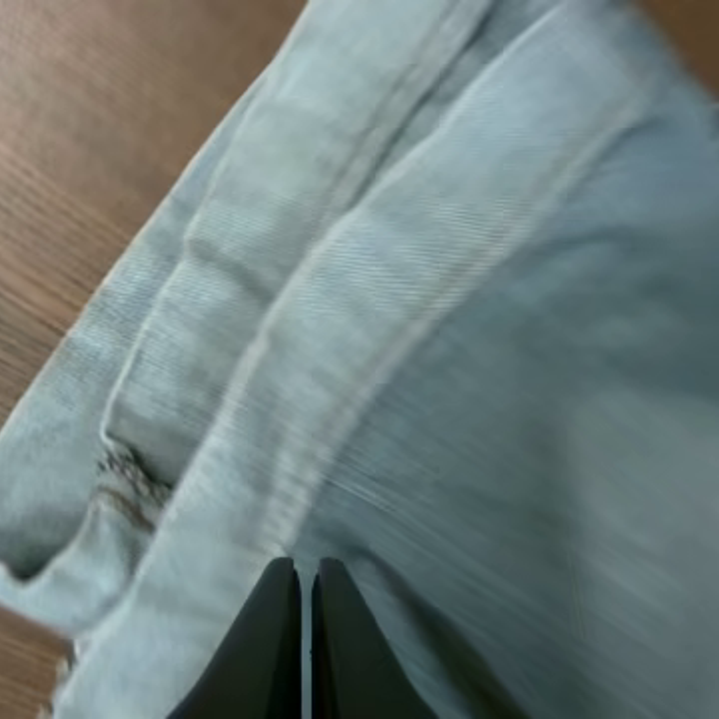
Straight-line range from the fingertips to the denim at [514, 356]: five inches.
